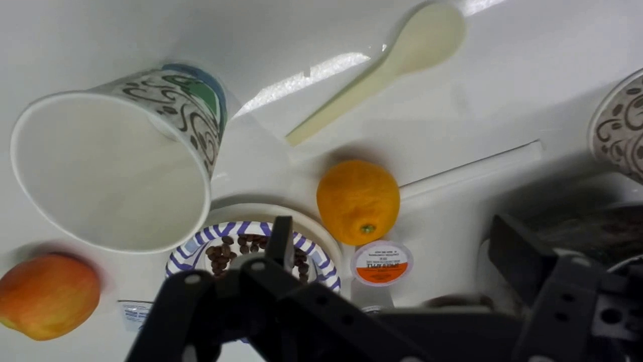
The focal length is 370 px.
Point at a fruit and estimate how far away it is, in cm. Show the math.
Pixel: (50, 287)
Endpoints: (49, 254), (49, 339)
Apparent size = 339 - 254 = 85 px
True size: about 7.1 cm
Distance from the camera = focal length * true size / apparent size = 370 * 7.1 / 85 = 30.9 cm
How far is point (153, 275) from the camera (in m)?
0.362
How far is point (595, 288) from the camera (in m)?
0.097
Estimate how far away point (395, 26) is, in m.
0.243
